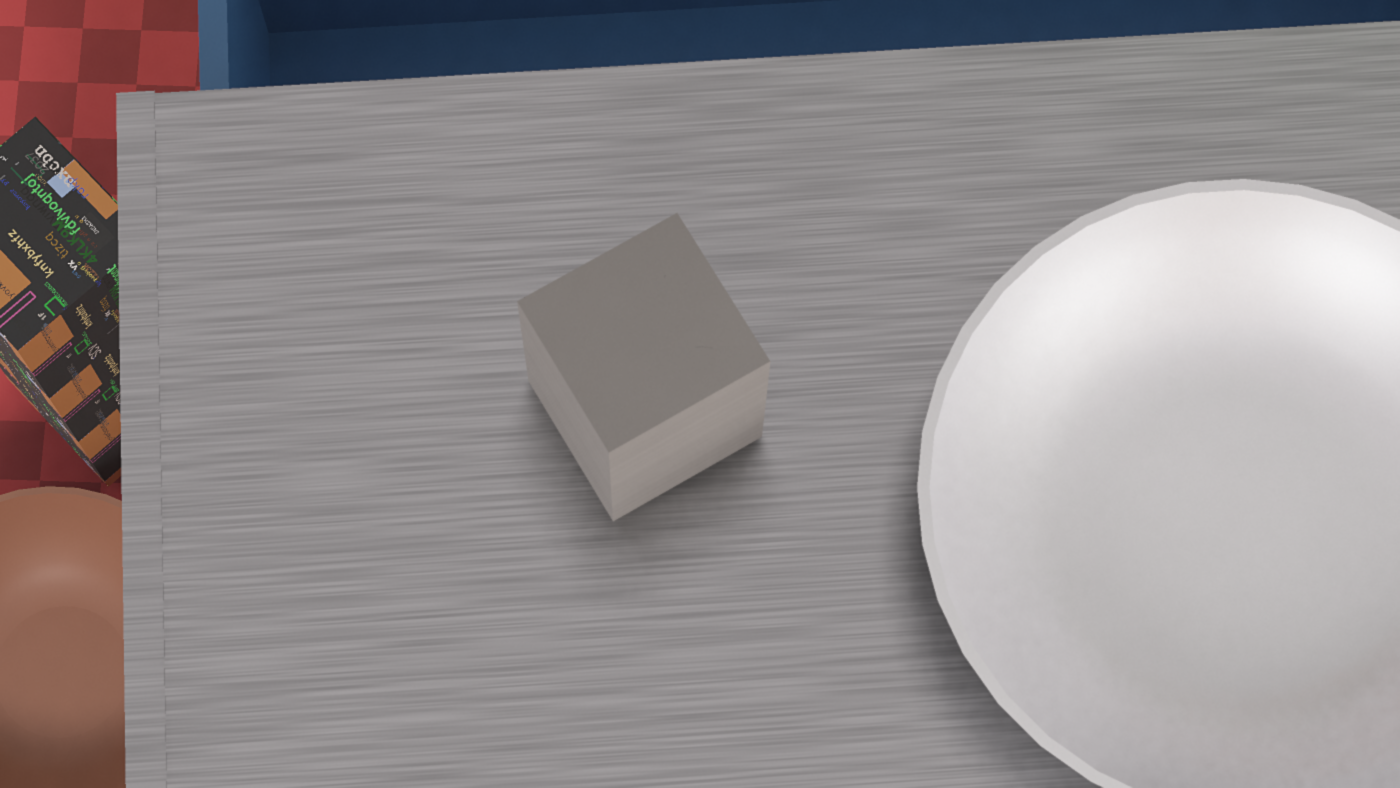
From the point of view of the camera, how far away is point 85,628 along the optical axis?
53.26 inches

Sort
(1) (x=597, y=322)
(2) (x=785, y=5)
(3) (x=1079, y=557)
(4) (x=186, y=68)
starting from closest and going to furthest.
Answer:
(1) (x=597, y=322), (3) (x=1079, y=557), (2) (x=785, y=5), (4) (x=186, y=68)

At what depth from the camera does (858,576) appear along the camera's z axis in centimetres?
77.3

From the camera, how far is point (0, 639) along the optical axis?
1351mm

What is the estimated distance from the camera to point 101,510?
4.375 ft

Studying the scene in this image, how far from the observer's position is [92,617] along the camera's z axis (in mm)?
1354

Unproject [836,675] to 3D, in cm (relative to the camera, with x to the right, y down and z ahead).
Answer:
(3.4, 7.0, 76.6)

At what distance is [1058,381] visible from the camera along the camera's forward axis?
77.9cm

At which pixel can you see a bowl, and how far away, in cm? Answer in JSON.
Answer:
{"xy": [1183, 490], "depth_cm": 77.7}

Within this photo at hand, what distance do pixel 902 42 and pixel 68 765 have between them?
567 millimetres

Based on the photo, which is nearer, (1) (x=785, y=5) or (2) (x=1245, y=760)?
(2) (x=1245, y=760)

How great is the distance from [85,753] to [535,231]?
61.5 cm

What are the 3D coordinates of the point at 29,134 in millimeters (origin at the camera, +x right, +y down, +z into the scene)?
(-264, -102, 1206)

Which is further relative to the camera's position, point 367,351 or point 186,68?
point 186,68

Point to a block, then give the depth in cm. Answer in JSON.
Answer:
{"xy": [645, 366], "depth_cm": 72.1}

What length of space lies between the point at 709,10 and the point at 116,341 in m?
0.384

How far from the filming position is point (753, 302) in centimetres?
79.4

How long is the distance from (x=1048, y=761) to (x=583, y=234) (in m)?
0.181

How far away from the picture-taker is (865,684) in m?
0.765
